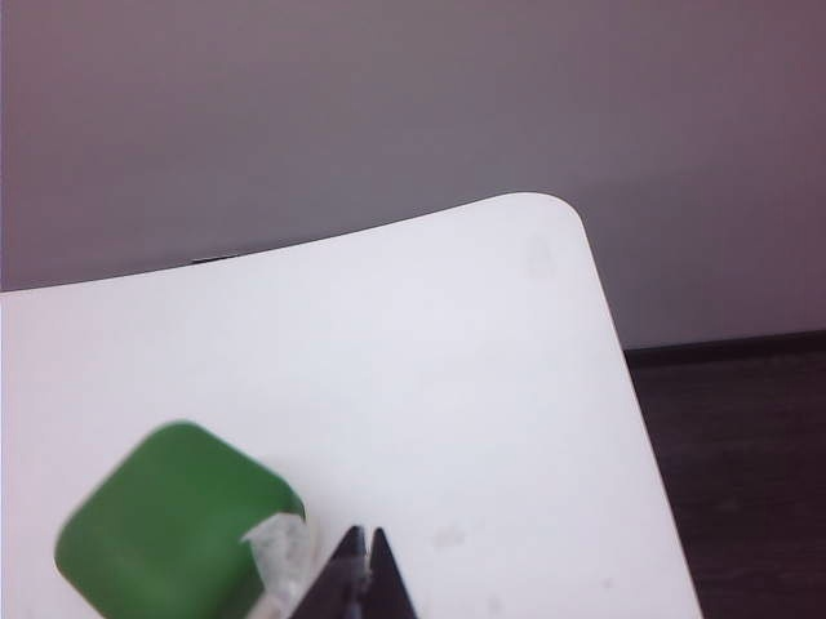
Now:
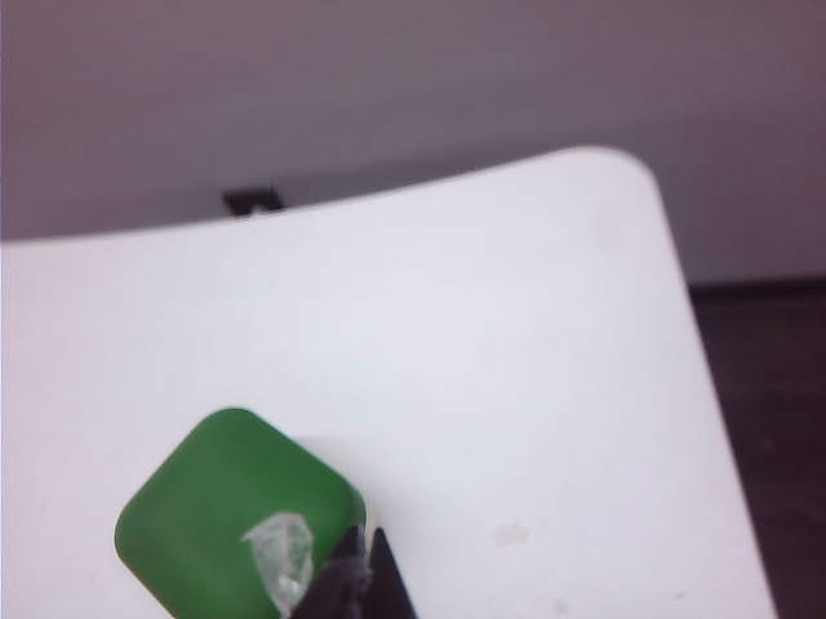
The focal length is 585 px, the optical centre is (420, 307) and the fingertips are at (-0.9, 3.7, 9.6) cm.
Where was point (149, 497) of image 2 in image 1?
[93, 507]
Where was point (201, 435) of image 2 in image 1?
[148, 446]
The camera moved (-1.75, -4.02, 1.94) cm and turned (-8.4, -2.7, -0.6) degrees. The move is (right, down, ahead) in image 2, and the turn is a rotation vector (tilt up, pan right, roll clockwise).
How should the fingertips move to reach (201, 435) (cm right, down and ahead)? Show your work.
Match in image 1: (148, 446)
Lens distortion: small
Without the rotation = (148, 446) rotated by (8.4, 2.7, 0.6) degrees = (186, 353)
Shift in y = 353 - 435 = -82 px
Pixels from centre = 353 - 307 = 46 px
Depth = (focal length * move down - pixels from centre * move ahead) / shift = (585 * (-4.02) - 46 * 1.94) / (-82) = (-2351.7 - 89.24) / (-82) = -2440.94 / (-82) = 29.8 cm
Right of the camera: about -11.0 cm
Down from the camera: about 6.5 cm
From the fingertips = (right, down, depth) - fingertips = (-11.0, 6.5, 29.8) - (-0.9, 3.7, 9.6) = (-10.1, 2.8, 20.2) cm
Between the fingers? no
